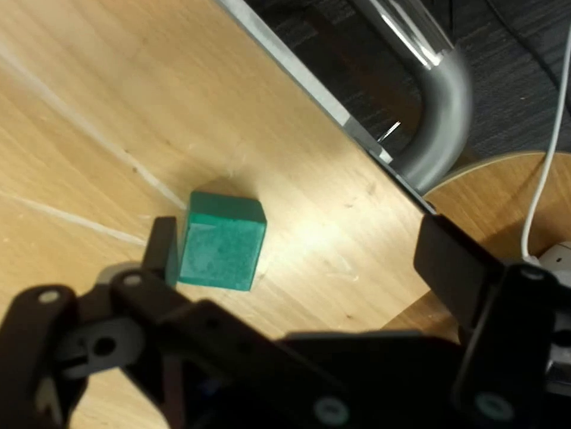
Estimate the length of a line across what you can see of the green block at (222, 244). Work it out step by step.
True size: about 3.9 cm
Edges: (216, 287), (229, 196)
Apparent size = sqrt((229 - 216)^2 + (287 - 196)^2) = 92 px
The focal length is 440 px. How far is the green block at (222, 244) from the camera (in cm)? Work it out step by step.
Distance from the camera = focal length * true size / apparent size = 440 * 3.9 / 92 = 18.7 cm
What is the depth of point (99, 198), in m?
0.192
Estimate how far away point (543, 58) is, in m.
1.023
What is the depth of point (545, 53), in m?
1.019
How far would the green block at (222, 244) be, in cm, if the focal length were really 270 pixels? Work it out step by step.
Distance from the camera = focal length * true size / apparent size = 270 * 3.9 / 92 = 11.4 cm
